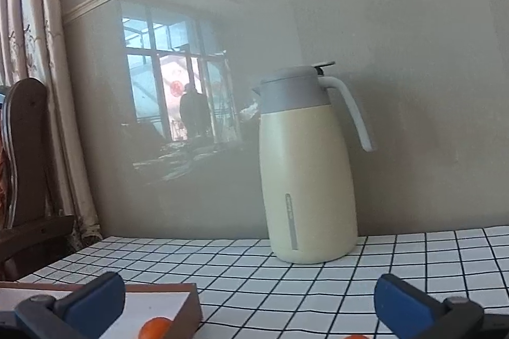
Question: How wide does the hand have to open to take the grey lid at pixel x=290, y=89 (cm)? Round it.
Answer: Probably around 6 cm.

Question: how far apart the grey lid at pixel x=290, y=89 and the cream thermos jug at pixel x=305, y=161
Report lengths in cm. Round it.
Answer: That's roughly 10 cm.

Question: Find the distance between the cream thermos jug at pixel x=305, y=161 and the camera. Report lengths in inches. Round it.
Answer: Looks like 20 in.

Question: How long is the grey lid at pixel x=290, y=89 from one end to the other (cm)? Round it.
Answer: Roughly 9 cm.

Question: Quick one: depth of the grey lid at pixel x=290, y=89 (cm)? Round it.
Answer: 51 cm from the camera.

